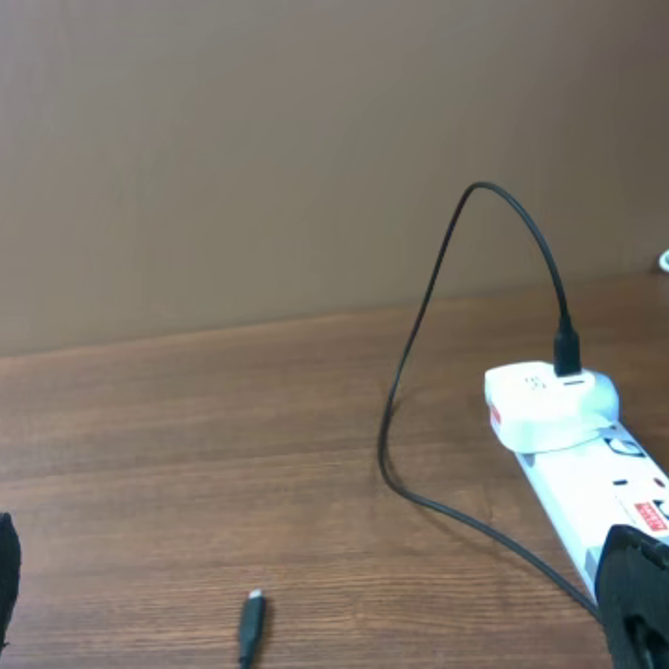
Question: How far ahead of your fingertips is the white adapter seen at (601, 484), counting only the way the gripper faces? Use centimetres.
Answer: 18.3 cm

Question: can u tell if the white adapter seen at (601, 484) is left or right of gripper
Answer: right

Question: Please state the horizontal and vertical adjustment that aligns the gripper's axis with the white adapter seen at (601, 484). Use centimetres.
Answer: right 15.3 cm / down 13.2 cm

